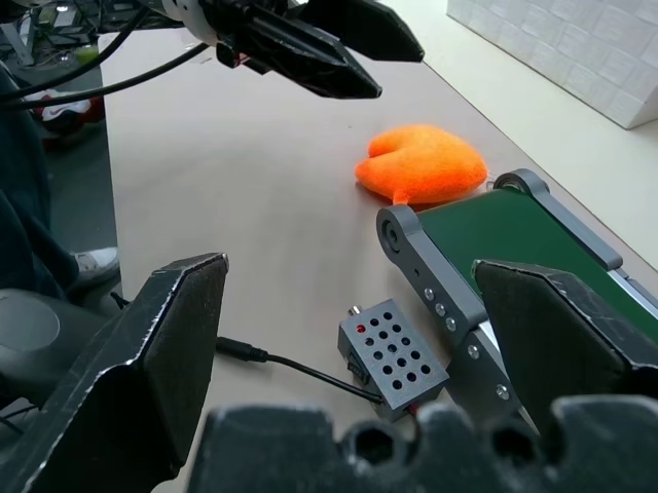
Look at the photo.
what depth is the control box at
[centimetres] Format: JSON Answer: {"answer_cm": 22.5}
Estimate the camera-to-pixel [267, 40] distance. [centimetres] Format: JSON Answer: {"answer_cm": 21.0}
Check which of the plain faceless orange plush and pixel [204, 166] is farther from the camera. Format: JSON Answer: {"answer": "pixel [204, 166]"}
